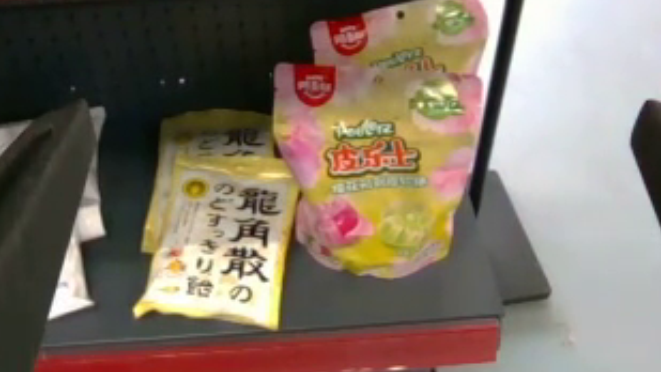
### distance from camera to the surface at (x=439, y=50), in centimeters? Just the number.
63.8

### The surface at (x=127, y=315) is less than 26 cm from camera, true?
no

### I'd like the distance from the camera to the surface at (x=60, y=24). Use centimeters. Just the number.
70.1

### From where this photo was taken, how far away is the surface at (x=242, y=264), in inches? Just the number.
25.7

